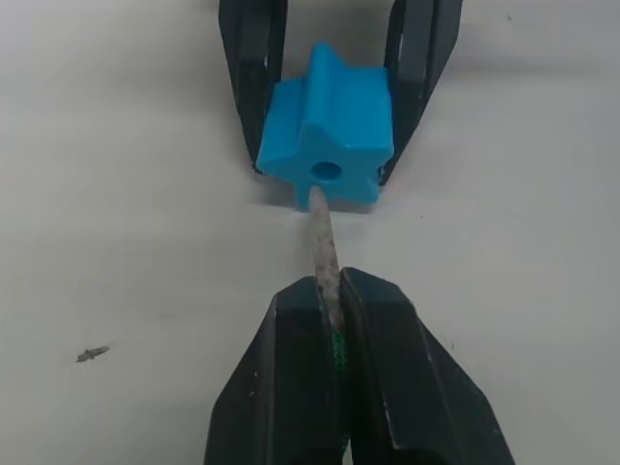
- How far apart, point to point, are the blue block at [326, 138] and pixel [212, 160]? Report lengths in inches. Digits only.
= 1.8
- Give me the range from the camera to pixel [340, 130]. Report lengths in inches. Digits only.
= 4.7
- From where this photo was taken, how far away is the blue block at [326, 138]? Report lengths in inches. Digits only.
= 4.6
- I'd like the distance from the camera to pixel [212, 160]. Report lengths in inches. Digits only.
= 5.9
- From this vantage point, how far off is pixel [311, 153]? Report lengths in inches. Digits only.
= 4.8
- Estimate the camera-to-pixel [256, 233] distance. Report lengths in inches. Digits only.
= 5.4
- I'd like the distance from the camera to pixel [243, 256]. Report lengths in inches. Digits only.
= 5.3
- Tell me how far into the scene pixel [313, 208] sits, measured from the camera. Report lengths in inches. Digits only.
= 5.0
